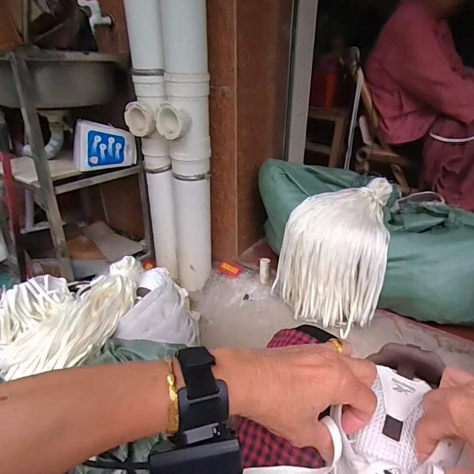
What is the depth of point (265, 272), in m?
1.127
